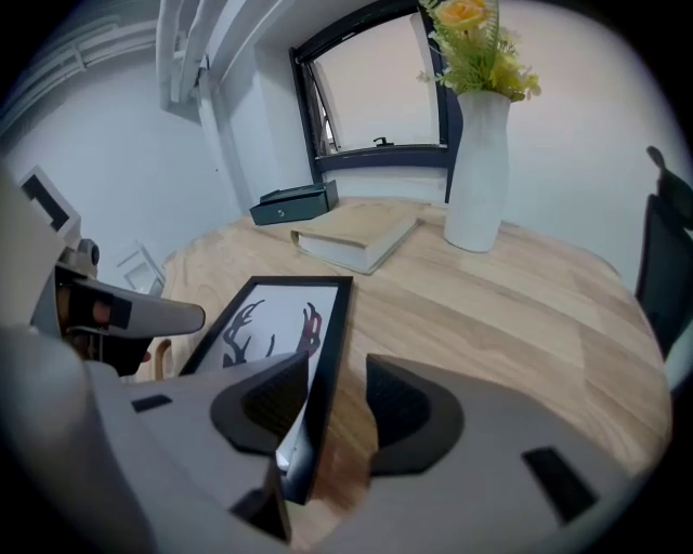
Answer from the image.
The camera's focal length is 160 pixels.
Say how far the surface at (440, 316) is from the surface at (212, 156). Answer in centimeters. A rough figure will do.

180 cm

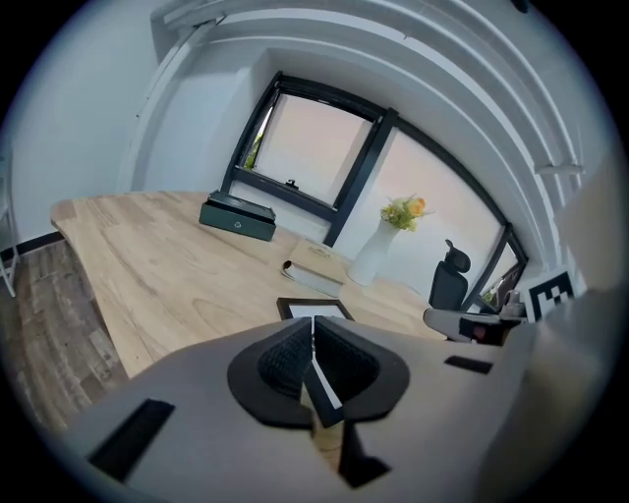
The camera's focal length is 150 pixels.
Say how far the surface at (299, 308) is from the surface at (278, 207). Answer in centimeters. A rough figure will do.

95 cm

